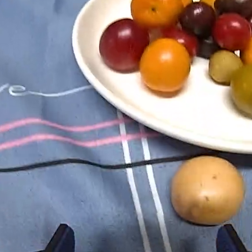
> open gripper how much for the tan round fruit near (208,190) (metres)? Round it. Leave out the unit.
0.04
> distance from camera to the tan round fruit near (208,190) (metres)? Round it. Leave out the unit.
0.15
